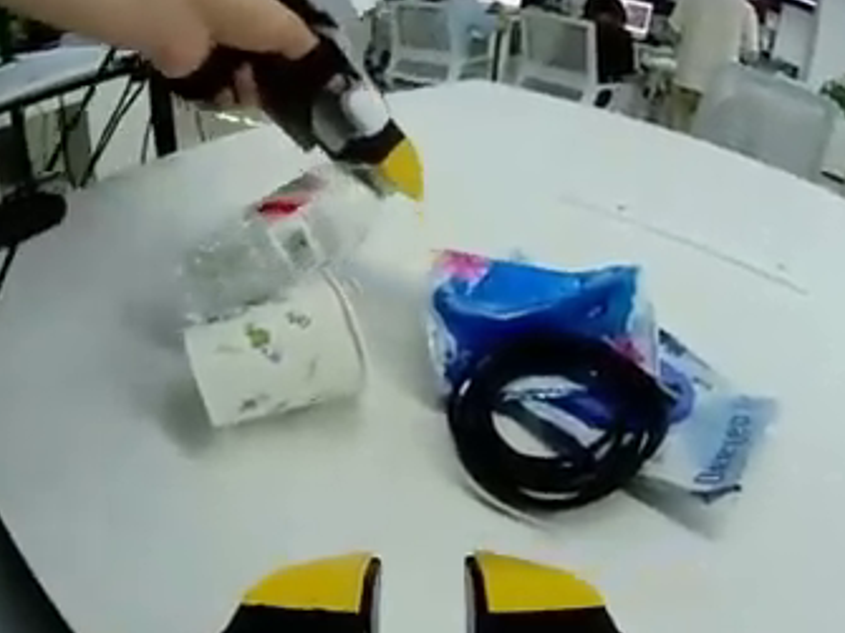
Loading items starting from the right side of the image, is the blue plastic packet at (488, 301) loaded before or after the bottle at (308, 225)?
1) after
2) before
Answer:
2
Suppose the picture is drawn on a screen starting at its bottom row. Which shows up first, the paper cup or the bottle at (308, 225)?
1) the paper cup
2) the bottle
Answer:
1
If the photo is rotated 180 degrees, on which side of the blue plastic packet at (488, 301) does the paper cup appear, left or right?
1) left
2) right
Answer:
2
The paper cup should sit in the middle of the final image. Adding canvas is not allowed, only trimming: which side, right or left?
1) right
2) left
Answer:
1
In a top-to-bottom list of what's in the photo, would the paper cup be placed ahead of the bottle at (308, 225)?
1) yes
2) no
Answer:
2
